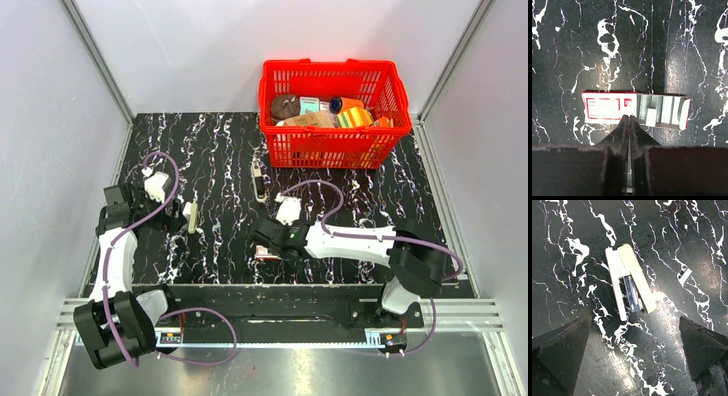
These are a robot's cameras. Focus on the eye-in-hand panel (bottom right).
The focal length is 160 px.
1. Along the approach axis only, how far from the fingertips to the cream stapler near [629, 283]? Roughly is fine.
Roughly 0.08 m ahead of the tips.
